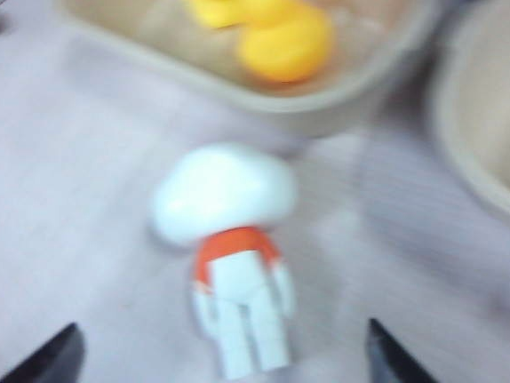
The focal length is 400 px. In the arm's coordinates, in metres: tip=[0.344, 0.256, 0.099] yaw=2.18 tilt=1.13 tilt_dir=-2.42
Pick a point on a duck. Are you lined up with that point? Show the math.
Duck: pixel (284, 44)
Where the gripper would land if lowered straight down: (281, 364)
Gap right in the image ~ 0.008 m
Gap up in the image ~ 0.132 m
Image right, in the arm's axes = (cos(yaw), sin(yaw)) = (cos(2.18), sin(2.18)) = (-0.572, 0.820)
Image up, in the arm's axes = (-sin(yaw), cos(yaw)) = (-0.820, -0.572)
Move = gap right * image right + gap up * image up = 0.008 * (-0.572, 0.820) + 0.132 * (-0.820, -0.572) = (-0.113, -0.069) m
Goal = tip + move = (0.344, 0.256) + (-0.113, -0.069) = (0.231, 0.187) m
Length of the move = sqrt((-0.113)**2 + (-0.069)**2) = 0.132 m
Lined up (within 0.02 m)? 0.132 >= 0.02, so no
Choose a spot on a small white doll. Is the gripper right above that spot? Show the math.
Small white doll: pixel (229, 191)
Where the gripper would land if lowered straight down: (281, 364)
Gap right in the image ~ -0.013 m
Gap up in the image ~ 0.053 m
Image right, in the arm's axes = (cos(yaw), sin(yaw)) = (cos(2.18), sin(2.18)) = (-0.572, 0.820)
Image up, in the arm's axes = (-sin(yaw), cos(yaw)) = (-0.820, -0.572)
Move = gap right * image right + gap up * image up = -0.013 * (-0.572, 0.820) + 0.053 * (-0.820, -0.572) = (-0.036, -0.041) m
Goal = tip + move = (0.344, 0.256) + (-0.036, -0.041) = (0.308, 0.215) m
Length of the move = sqrt((-0.036)**2 + (-0.041)**2) = 0.055 m
Lined up (within 0.02 m)? 0.055 >= 0.02, so no
